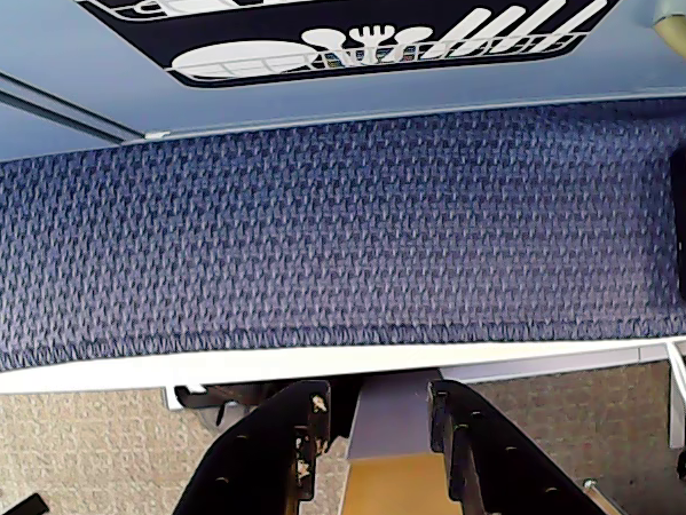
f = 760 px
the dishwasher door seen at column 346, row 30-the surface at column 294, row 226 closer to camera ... The dishwasher door seen at column 346, row 30.
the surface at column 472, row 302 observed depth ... 256 millimetres.
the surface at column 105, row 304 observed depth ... 261 millimetres.
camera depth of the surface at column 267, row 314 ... 258 millimetres.
